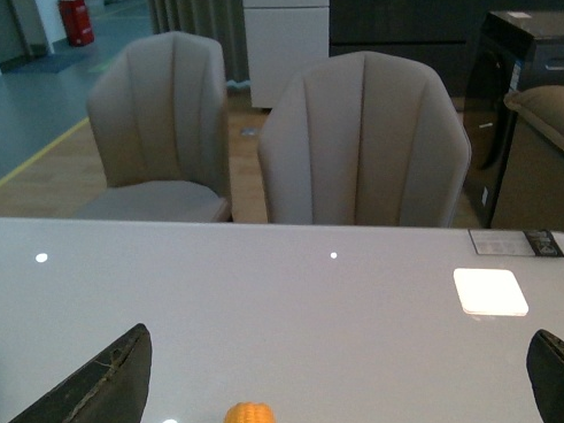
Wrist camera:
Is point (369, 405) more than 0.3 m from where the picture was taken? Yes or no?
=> yes
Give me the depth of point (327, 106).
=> around 105 cm
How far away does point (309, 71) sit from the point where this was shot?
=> around 103 cm
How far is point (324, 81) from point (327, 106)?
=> around 6 cm
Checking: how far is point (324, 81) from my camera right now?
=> around 103 cm
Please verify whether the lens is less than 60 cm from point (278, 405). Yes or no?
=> yes
